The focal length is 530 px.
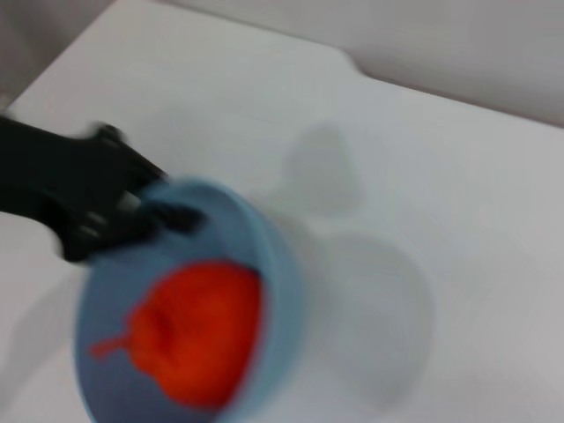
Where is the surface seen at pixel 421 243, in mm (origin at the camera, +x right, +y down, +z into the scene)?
(95, 22, 379)

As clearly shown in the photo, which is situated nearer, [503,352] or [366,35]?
[503,352]

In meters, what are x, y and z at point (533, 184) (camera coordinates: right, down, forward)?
(0.170, -0.019, 0.373)

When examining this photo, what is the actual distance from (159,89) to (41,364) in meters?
0.304

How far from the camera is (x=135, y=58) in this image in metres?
0.639

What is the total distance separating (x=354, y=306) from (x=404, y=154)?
5.19 inches

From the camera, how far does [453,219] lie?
380mm

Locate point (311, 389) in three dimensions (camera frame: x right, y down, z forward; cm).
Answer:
(1.5, 11.7, 35.3)

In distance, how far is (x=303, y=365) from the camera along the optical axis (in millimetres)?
363

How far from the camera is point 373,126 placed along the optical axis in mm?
453

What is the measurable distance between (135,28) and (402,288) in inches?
19.57

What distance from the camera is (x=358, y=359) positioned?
1.155 ft

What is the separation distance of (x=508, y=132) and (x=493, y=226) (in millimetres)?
81

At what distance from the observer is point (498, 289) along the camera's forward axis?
0.343 m

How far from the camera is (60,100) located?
2.128 feet

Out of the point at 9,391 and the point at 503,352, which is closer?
the point at 503,352

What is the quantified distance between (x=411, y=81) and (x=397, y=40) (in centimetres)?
4.1

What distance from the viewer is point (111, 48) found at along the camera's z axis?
67.0 centimetres

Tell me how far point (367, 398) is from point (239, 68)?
363mm

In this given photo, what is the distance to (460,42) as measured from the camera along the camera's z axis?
0.434 meters
